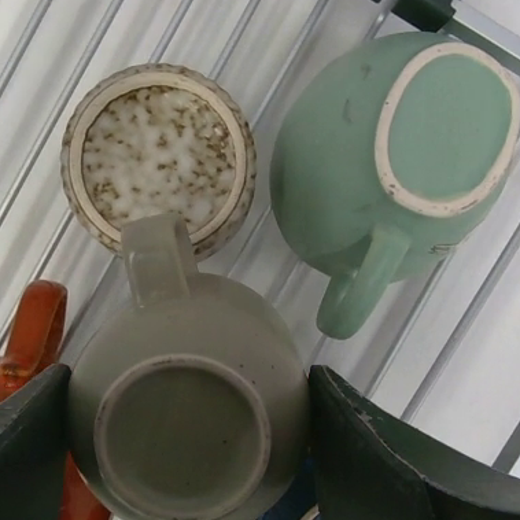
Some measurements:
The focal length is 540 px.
Which direction, right or left, is a sideways-moving arm going if it passes over the speckled beige cup before the mint mug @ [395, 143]?
Right.
Pushing the mint mug over toward the speckled beige cup: right or left, camera view?
Left.
